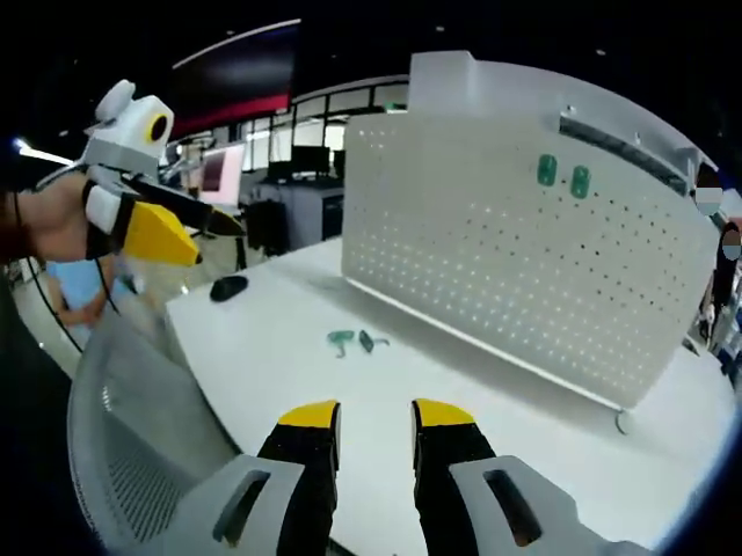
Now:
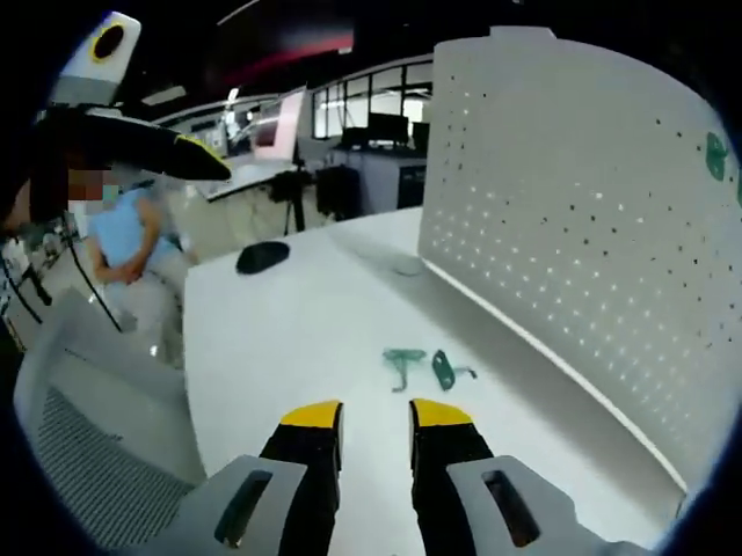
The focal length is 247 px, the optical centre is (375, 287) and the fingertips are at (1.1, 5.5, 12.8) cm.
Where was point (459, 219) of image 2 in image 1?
[368, 245]
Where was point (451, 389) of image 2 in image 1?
[372, 352]
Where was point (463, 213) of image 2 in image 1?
[370, 241]
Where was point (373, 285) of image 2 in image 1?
[311, 298]
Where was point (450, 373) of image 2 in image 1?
[370, 342]
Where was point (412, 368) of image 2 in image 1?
[347, 344]
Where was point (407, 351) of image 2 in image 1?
[342, 332]
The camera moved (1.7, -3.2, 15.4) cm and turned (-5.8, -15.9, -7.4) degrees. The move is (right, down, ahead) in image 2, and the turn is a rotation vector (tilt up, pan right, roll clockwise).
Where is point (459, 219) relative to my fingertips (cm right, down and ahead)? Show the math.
Match in image 1: (368, 245)
Lens distortion: too large to triangulate
Depth ≈ 31.8 cm
Right of the camera ≈ 11.6 cm
Down from the camera ≈ -9.4 cm
Offset = (right, down, depth) - fingertips = (11.6, -9.4, 31.8) - (1.1, 5.5, 12.8) = (10.5, -14.9, 19.0) cm
Would closing now pinch that exact spot? no
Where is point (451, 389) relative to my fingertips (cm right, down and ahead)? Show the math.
Match in image 1: (372, 352)
Lens distortion: too large to triangulate
Depth ≈ 22.3 cm
Right of the camera ≈ 7.6 cm
Down from the camera ≈ 10.3 cm
Offset = (right, down, depth) - fingertips = (7.6, 10.3, 22.3) - (1.1, 5.5, 12.8) = (6.5, 4.8, 9.5) cm
Would closing now pinch that exact spot? no
